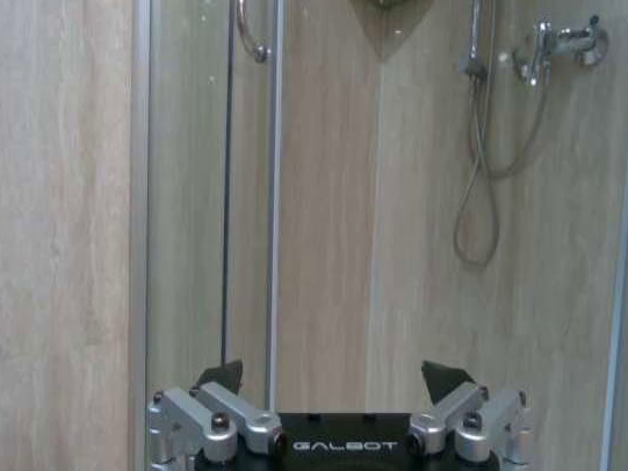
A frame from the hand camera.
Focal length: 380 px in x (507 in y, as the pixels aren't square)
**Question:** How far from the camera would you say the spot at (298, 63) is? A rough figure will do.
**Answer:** 114 centimetres

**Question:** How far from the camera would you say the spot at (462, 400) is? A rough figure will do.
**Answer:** 15 centimetres

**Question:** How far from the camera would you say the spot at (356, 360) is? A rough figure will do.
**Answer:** 139 centimetres

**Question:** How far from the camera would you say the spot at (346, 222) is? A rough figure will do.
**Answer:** 131 centimetres

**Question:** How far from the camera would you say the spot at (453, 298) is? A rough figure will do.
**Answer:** 117 centimetres

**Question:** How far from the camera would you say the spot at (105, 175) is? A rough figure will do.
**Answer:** 82 centimetres

